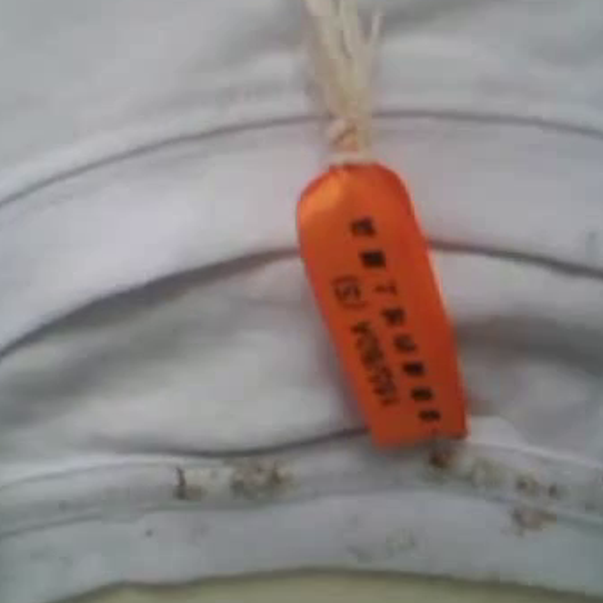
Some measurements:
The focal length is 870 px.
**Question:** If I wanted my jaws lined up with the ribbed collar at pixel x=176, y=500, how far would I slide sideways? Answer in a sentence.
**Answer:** In the left-right direction, the ribbed collar at pixel x=176, y=500 is displaced from the claw by 2.0 cm left.

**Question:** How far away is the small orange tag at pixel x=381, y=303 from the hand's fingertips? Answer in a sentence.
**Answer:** The small orange tag at pixel x=381, y=303 sits 2.6 cm from the gripper's fingertips.

